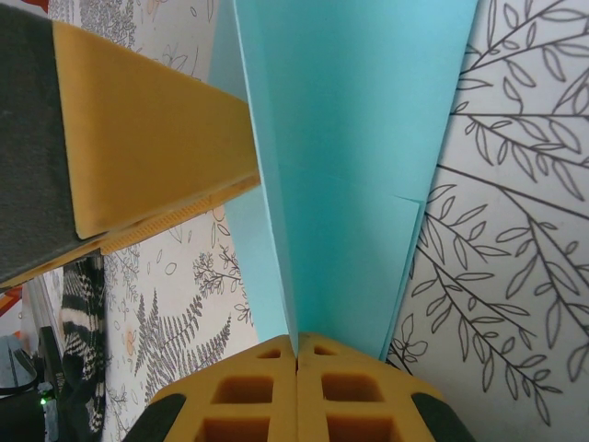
Q1. Checking alignment with the light-blue paper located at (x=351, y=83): does the arm go left or right?
A. right
B. left
A1. A.

Q2. Should the gripper go up or down in the onboard camera view so it's aimed squarely at the light-blue paper?
A. down
B. up
A2. B.

Q3. Give me the depth of the light-blue paper.
A. 9 centimetres
B. 15 centimetres
A3. A.

